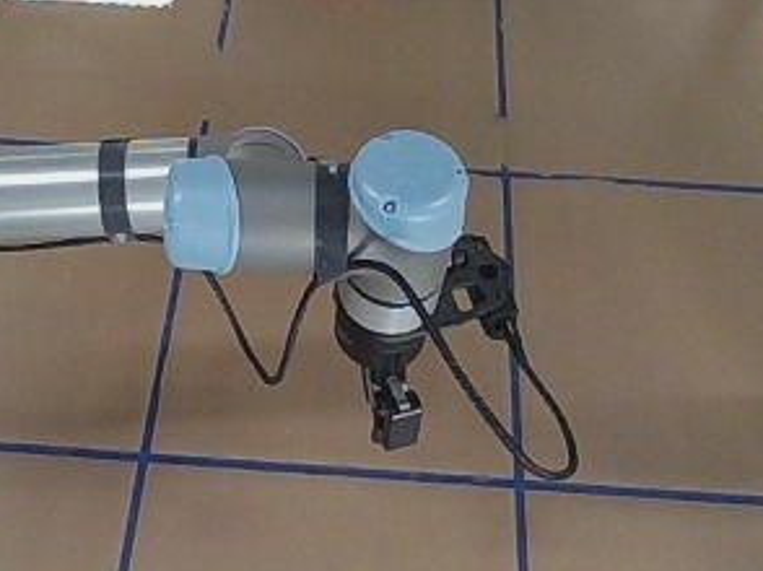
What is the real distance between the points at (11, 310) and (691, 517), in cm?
78.1
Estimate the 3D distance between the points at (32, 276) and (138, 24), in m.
0.43
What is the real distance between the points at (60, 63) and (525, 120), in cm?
65.0
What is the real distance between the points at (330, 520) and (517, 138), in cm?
55.5
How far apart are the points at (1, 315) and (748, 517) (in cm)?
84.7
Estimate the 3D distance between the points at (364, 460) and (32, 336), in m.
0.41
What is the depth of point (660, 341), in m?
1.10
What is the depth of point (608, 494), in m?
1.00
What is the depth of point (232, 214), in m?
0.60
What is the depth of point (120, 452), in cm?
102.9
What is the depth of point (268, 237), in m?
0.61
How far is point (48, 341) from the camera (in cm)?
110.1
